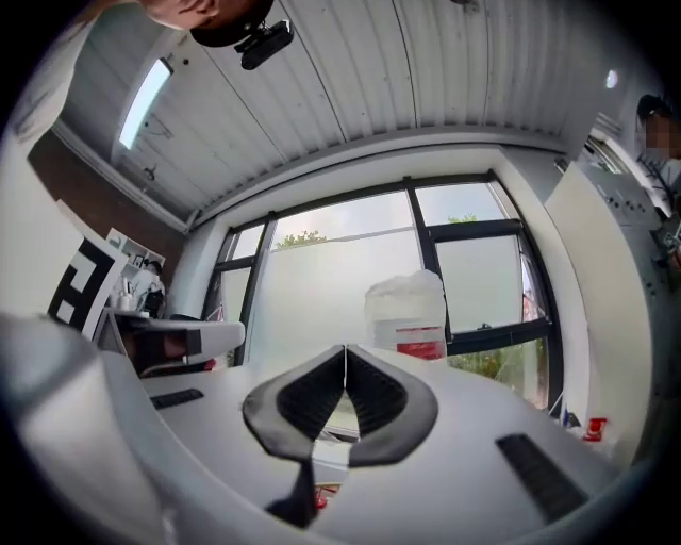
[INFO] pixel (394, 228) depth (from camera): 1.380 meters
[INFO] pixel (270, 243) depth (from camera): 1.877 meters
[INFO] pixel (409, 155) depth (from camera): 1.241 meters
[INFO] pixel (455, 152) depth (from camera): 1.115 meters
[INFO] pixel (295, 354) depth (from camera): 1.196 meters
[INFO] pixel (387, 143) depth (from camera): 1.240 meters
